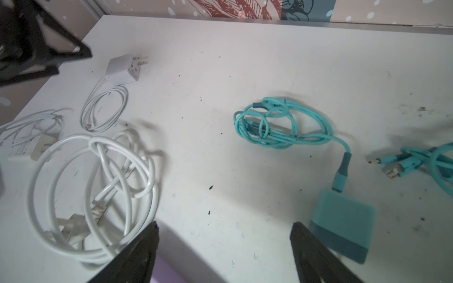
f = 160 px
larger camera distance the white plug at pixel (123, 68) or the teal plug at pixel (342, 223): The white plug
the white plug at pixel (123, 68) width, estimated: 6.4cm
Distance (the white plug at pixel (123, 68), the teal plug at pixel (342, 223)): 39.1cm
